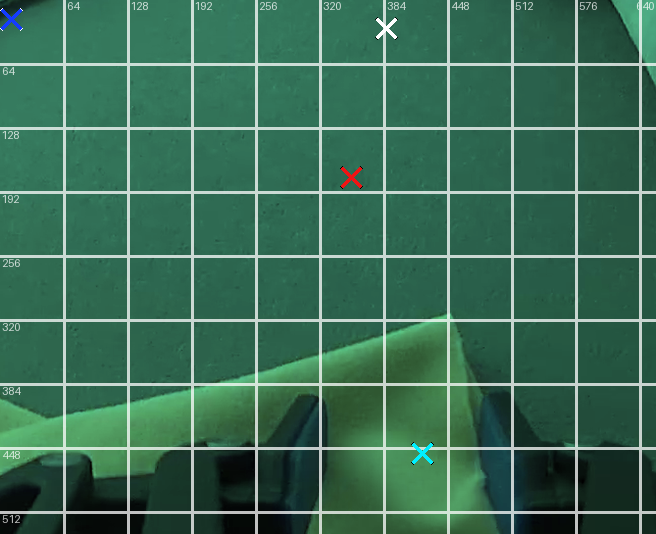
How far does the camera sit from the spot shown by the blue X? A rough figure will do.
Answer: Around 33 centimeters.
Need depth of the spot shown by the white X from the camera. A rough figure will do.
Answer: It's about 27 centimeters away.
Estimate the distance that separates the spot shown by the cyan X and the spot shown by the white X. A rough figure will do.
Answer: It comes to 18 centimeters.
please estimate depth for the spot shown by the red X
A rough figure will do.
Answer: I'd say 22 centimeters.
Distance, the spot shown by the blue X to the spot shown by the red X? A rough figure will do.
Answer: 21 centimeters or so.
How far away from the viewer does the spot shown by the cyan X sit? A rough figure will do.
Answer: Depth: 15 centimeters.
